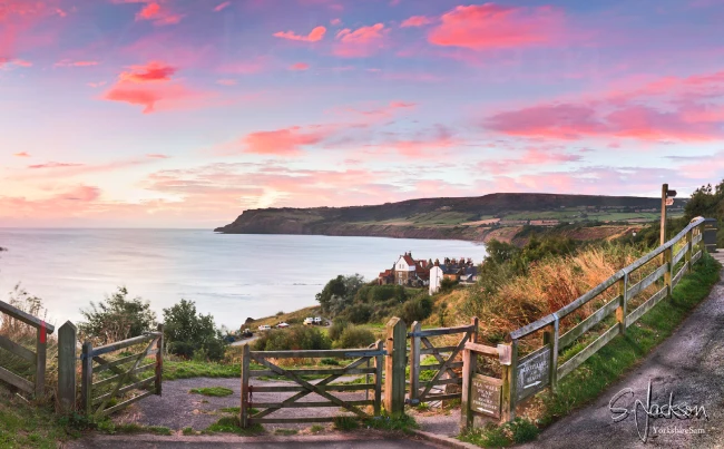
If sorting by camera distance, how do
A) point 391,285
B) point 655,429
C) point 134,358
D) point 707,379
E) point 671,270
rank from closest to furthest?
point 655,429, point 707,379, point 134,358, point 671,270, point 391,285

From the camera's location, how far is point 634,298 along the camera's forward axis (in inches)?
466

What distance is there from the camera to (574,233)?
7675cm

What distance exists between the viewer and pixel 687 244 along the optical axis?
1383 cm

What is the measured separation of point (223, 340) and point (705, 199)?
3431 centimetres

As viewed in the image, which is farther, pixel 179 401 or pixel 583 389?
pixel 179 401

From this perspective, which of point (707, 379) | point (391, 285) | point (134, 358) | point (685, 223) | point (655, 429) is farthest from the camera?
point (391, 285)

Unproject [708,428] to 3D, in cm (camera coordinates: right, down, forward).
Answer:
(415, 244, 649)

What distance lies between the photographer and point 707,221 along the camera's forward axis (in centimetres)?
1603

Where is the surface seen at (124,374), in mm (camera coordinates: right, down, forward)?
(-4123, 2607, 9414)

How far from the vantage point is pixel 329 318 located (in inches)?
2527

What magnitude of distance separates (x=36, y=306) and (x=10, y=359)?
3620 millimetres

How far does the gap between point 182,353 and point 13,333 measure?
41.9 ft

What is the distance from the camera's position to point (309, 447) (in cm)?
820

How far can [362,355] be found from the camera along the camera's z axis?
928 cm

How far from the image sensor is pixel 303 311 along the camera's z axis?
71.9 metres

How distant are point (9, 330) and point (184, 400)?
3416 millimetres

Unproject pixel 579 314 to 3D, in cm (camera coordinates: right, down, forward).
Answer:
(436, 180, 1086)

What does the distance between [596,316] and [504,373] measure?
8.60 ft

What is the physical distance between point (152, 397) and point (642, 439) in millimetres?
8657

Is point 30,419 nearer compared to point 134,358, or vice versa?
point 30,419

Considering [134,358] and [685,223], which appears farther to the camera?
[685,223]

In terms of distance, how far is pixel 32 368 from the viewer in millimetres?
8875
